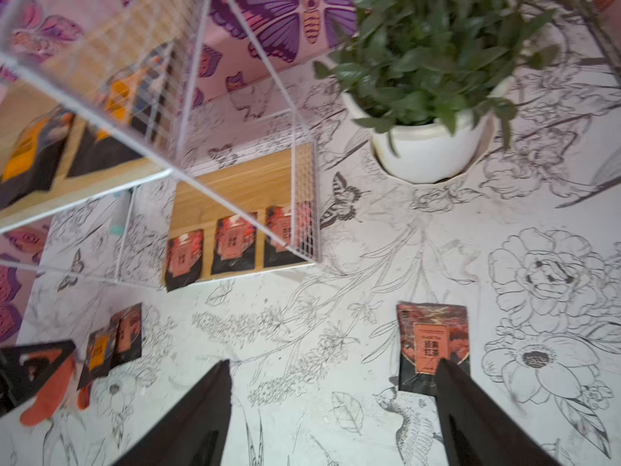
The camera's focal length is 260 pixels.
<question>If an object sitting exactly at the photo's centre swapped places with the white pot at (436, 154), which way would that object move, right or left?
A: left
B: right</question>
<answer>B</answer>
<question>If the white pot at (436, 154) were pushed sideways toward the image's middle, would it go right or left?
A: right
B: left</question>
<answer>B</answer>
